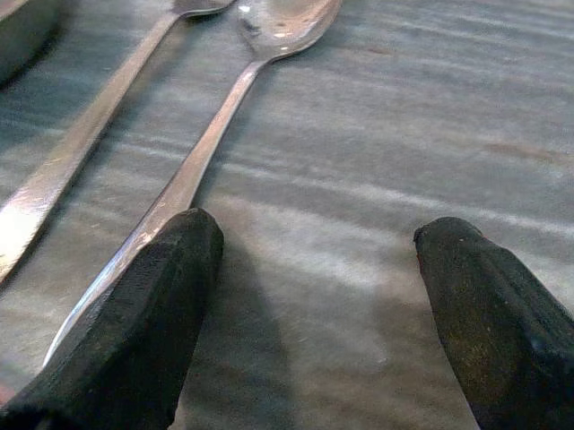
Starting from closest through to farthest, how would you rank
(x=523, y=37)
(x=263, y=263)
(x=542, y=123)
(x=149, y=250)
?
1. (x=149, y=250)
2. (x=263, y=263)
3. (x=542, y=123)
4. (x=523, y=37)

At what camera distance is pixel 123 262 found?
0.10 meters

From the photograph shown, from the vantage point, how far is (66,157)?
0.11 meters

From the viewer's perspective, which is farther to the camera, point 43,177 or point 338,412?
point 43,177

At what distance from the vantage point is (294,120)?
11.9 centimetres

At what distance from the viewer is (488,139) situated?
4.56 inches

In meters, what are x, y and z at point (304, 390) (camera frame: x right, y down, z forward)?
(0.004, 0.040, 0.081)

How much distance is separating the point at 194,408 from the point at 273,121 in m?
0.08

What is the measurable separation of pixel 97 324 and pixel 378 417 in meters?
0.06

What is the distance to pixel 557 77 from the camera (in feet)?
0.42

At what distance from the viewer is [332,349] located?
0.09m

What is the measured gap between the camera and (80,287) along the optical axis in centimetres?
9.2

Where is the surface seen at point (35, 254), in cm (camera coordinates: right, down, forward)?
(-6.7, 1.2, 9.7)

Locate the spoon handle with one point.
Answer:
(194, 176)

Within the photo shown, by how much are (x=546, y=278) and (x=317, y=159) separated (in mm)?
68

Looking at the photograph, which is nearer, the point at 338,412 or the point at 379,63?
the point at 338,412

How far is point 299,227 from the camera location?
101 millimetres

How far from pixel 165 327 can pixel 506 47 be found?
0.15 meters
